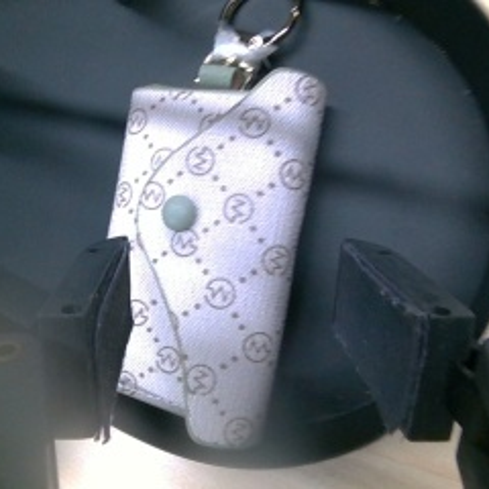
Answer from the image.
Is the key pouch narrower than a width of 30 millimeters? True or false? false
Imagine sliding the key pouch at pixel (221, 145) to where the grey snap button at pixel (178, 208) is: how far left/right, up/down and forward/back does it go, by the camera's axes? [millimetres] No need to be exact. 12 millimeters left; 18 millimeters down; 1 millimeter forward
